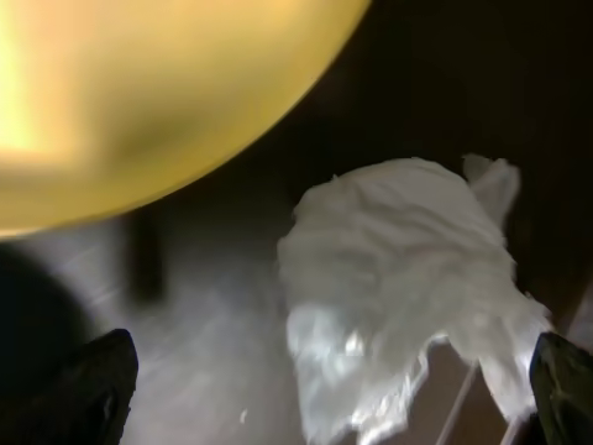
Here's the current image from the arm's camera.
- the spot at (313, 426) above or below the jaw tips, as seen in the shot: Below
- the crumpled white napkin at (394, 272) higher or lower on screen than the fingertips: Higher
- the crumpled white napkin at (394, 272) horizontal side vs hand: Right
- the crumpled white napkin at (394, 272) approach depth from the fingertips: 1.1 cm
